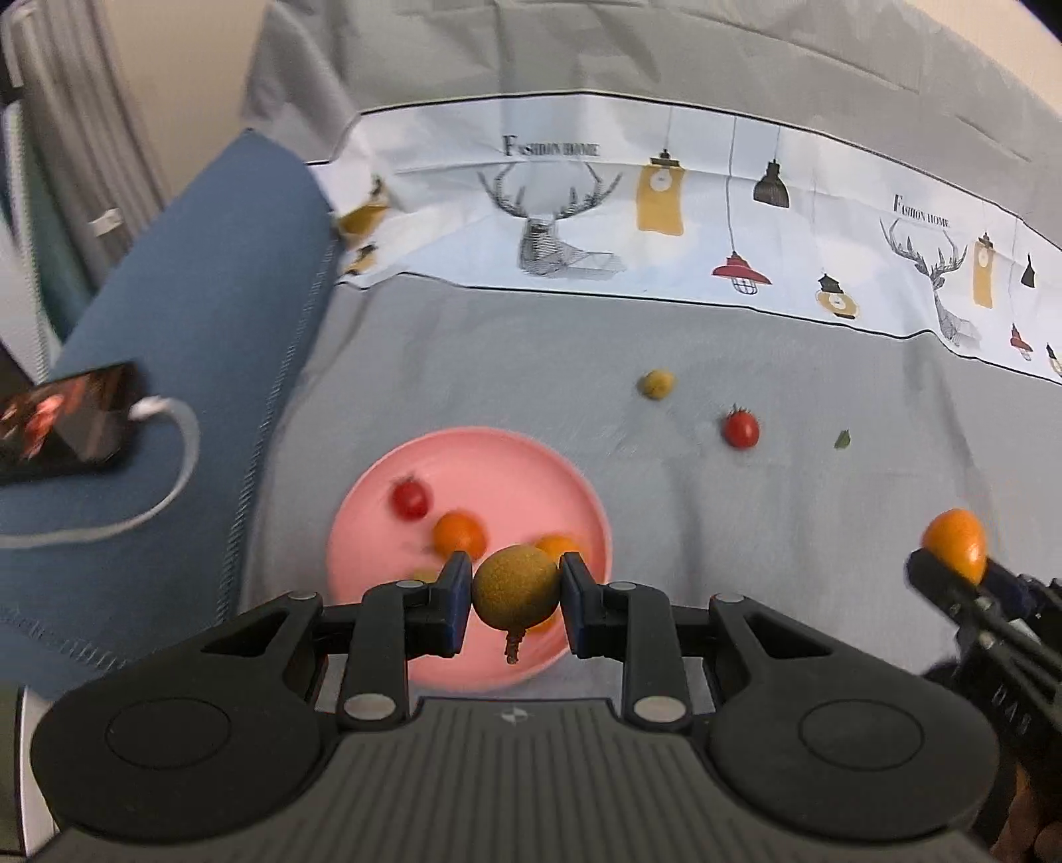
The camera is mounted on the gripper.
Width of the cherry tomato at (410,498) greater than 3 in? Return a boolean.
false

Estimate the distance that separates the yellow-brown fruit at (655,384) and the blue cushion at (199,319). Give it in inches. Leave out the unit.
15.5

Depth of the pink plate at (504,459) from the viewer? Give it in inches. Leave out the unit.
15.4

The small green leaf at (843,439) and the cherry tomato at (410,498): which is further from the camera?
small green leaf

What is the depth value of the blue cushion at (199,319)? Give it in inches. Leave out the unit.
12.4

